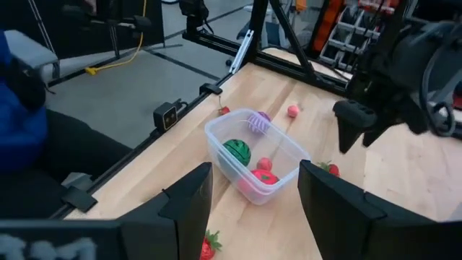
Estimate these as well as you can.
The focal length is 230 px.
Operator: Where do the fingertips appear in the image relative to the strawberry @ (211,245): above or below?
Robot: above
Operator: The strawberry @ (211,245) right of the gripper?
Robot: no
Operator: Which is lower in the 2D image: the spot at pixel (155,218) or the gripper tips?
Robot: the spot at pixel (155,218)
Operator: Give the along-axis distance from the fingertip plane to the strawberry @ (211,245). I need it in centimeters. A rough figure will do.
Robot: 15 cm
